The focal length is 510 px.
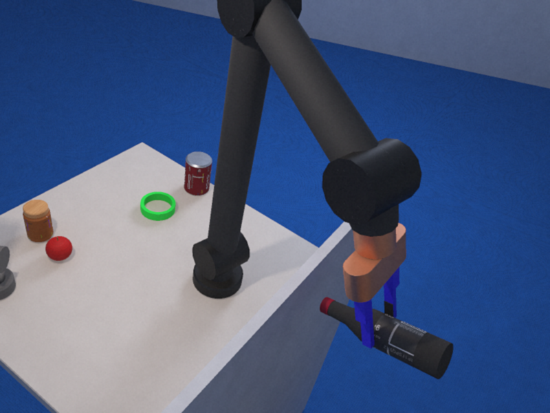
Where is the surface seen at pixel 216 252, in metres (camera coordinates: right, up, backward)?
(-0.129, -0.103, -1.130)

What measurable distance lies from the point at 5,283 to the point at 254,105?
67.9 cm

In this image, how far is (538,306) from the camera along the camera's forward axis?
96.08 inches

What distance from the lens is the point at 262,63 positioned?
2.765 ft

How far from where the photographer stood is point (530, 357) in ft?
7.21

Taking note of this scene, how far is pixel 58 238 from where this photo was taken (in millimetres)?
1193

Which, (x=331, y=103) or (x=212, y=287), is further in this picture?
(x=212, y=287)

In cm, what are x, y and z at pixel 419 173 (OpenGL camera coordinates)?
(19.5, 4.5, -68.5)

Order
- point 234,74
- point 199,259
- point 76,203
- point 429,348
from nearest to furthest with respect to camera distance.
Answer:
point 429,348 → point 234,74 → point 199,259 → point 76,203

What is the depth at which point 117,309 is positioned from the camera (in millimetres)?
1138

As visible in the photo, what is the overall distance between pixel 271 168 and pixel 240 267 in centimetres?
171.4

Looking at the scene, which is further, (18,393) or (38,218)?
(18,393)

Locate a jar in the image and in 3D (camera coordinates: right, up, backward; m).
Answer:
(38, 221), at (-0.558, -0.035, -1.195)

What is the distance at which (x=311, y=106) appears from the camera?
709mm

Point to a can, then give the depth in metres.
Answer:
(197, 173), 1.415 metres

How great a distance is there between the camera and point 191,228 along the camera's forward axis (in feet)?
4.49

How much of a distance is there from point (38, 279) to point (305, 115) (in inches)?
31.16

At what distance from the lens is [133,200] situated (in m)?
1.41

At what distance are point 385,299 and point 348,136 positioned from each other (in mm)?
320

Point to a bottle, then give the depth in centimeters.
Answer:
(397,339), 81.0 centimeters
